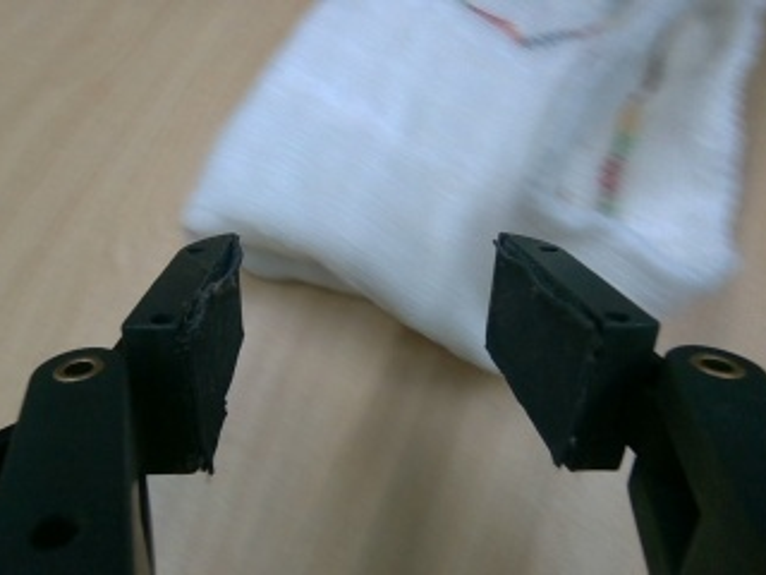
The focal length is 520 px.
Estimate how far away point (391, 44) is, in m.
0.18
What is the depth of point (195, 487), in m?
0.14
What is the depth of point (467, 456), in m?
0.13
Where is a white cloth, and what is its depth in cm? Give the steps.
Location: (333, 197)
Opposite edges: (202, 184), (738, 184)
Apparent size = 738 - 202 = 536 px
Real size ≈ 16.6 cm
Depth = focal length * real size / apparent size = 520 * 16.6 / 536 = 16.1 cm
